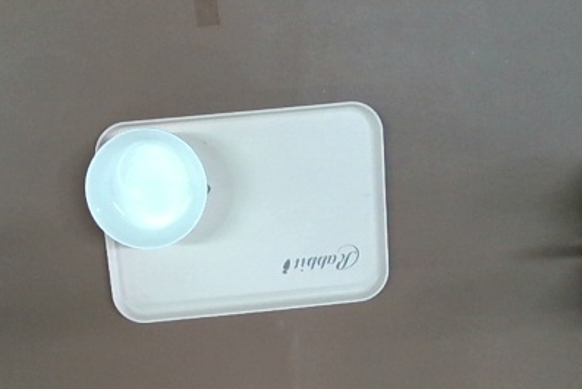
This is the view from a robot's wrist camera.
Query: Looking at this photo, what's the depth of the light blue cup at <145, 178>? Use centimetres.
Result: About 59.0 cm.
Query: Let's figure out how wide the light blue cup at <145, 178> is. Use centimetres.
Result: About 11.8 cm.
